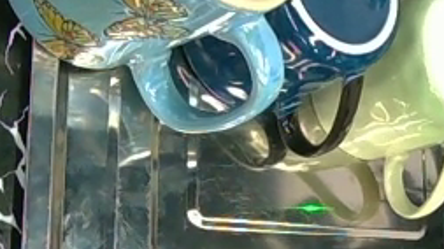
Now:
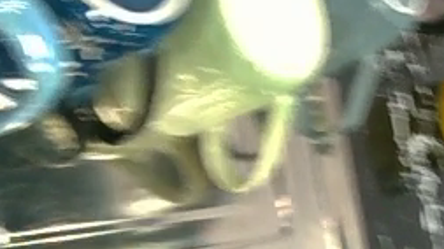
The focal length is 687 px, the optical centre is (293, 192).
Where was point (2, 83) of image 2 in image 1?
[226, 89]
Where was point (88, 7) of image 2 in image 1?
[310, 34]
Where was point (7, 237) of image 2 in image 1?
[204, 220]
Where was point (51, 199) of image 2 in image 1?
[247, 195]
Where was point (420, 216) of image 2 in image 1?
out of view
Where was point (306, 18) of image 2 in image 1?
out of view
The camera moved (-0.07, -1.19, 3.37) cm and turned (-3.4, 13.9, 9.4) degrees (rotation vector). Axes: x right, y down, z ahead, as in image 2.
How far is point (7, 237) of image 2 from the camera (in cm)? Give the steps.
Same point in image 1: (204, 220)
Lens distortion: small
Corrected for the turn = (204, 220) rotated by (3.4, -13.9, -9.4) degrees = (29, 209)
Disparity in y = 209 - 237 = -28 px
Pixels from centre = 209 - 192 = 17 px
Depth = (focal length × move down - pixels from centre × move ahead) / disparity = (687 × (-1.19) - 17 × 3.37) / (-28) = (-817.53 - 57.29) / (-28) = -874.82 / (-28) = 31.2 cm
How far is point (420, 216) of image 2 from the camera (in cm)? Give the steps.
Same point in image 1: out of view, so can't triangulate
Estimated depth ≈ 57.6 cm
